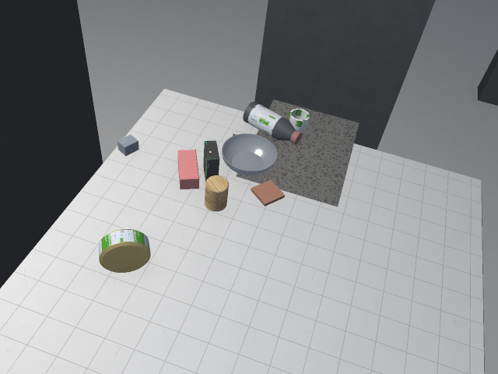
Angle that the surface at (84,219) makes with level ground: 0°
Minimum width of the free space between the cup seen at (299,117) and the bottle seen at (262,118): 1.6 cm
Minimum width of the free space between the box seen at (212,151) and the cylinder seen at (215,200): 3.0 cm
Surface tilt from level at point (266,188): 0°
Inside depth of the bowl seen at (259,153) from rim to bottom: 3.3 cm
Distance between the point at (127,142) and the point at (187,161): 14.2 cm
